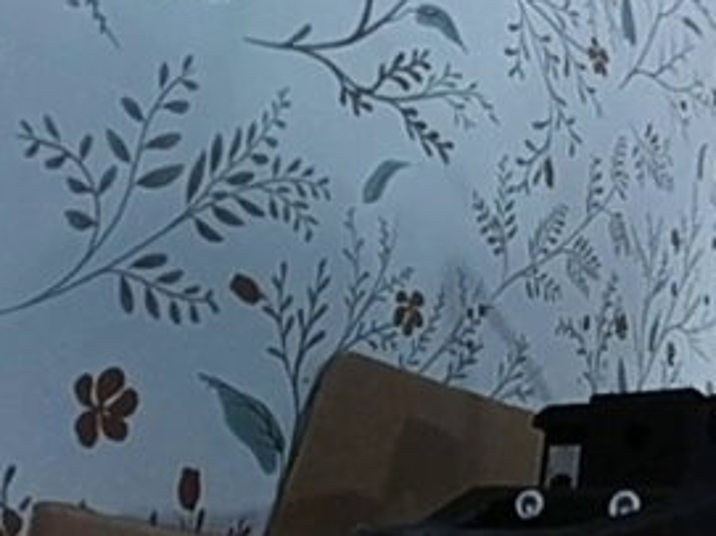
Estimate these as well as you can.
### I want to know how far the spot at pixel (220, 339) is from the camera. In millimetres, please. Tell me briefly.
I'd estimate 207 millimetres.

### What's the range from the camera to the spot at pixel (453, 172)? In millimetres, please. Tell me briefly.
Estimated at 284 millimetres.

### Say the depth of the spot at pixel (310, 397). In millimetres, please. Tell me briefly.
The spot at pixel (310, 397) sits about 228 millimetres away.

### Can you tell me whether the spot at pixel (709, 460) or the spot at pixel (371, 252) is closer to the camera? Tell me briefly.
The spot at pixel (709, 460) is in front.

